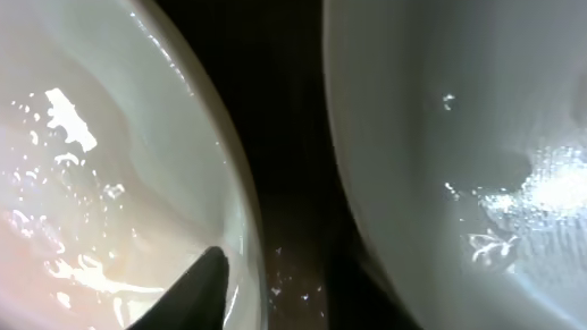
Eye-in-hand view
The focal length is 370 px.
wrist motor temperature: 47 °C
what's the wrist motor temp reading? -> 47 °C
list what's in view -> Two pale, glossy rounded dish-like objects, a dark surface between them, and dark blurry gripper tips at the bottom edge.
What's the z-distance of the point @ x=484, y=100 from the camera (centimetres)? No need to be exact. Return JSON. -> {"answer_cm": 7}
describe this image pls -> A blurry close-up from a wrist or gripper camera shows two pale, shiny curved objects side by side over a dark background, with dark fingertips at the bottom.
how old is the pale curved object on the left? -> Can't tell from a photo.
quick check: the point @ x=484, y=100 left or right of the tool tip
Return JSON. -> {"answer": "right"}
